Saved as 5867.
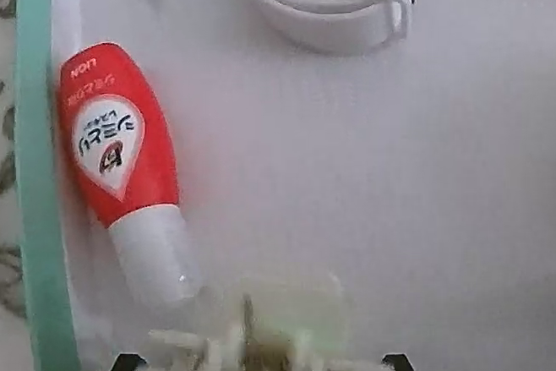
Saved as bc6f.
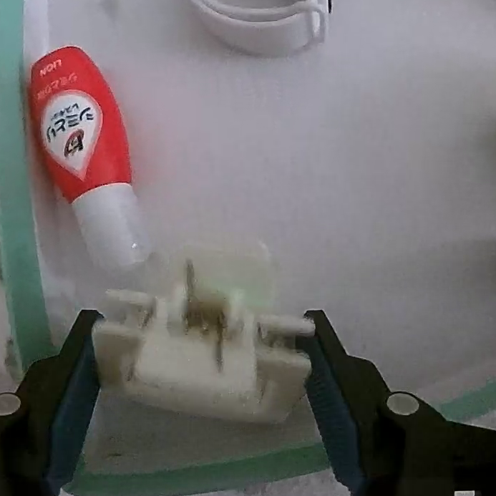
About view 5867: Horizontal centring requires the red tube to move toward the right.
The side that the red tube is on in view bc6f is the left.
